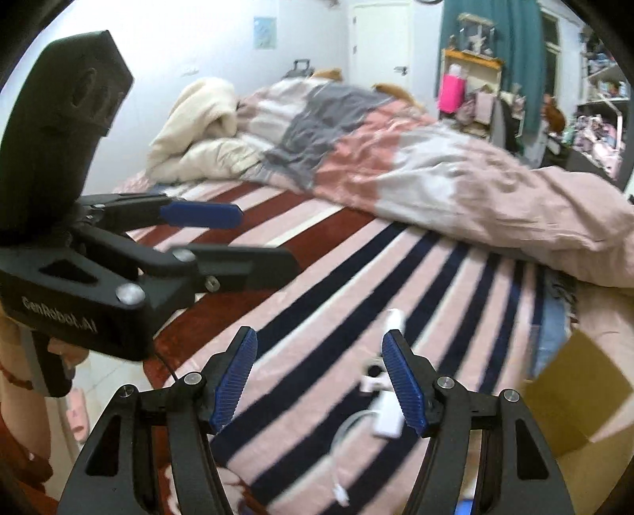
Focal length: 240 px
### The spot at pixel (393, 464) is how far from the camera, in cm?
roughly 19 centimetres

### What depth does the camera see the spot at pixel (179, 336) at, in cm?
roughly 30 centimetres

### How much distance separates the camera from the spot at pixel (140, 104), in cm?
roughly 124 centimetres

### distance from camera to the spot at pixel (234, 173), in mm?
roughly 610 millimetres

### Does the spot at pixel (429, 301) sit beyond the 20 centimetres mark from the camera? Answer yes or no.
yes

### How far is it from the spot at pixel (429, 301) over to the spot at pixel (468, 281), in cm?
roughly 10 centimetres

